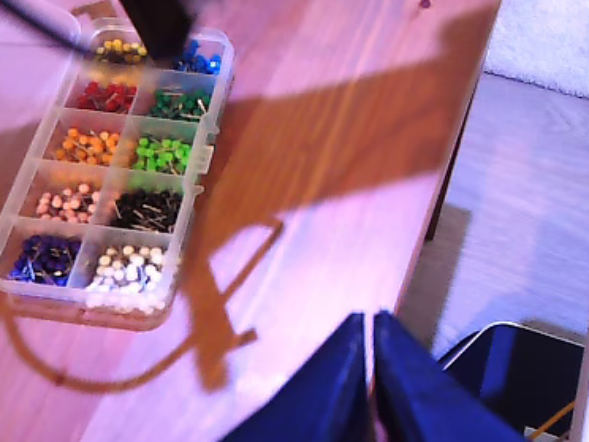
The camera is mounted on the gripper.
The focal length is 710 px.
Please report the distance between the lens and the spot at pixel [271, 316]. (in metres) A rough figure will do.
0.27
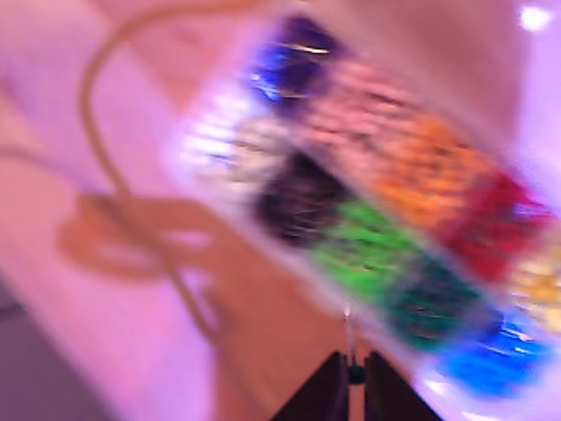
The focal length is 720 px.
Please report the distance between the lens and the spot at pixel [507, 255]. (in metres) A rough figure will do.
0.21
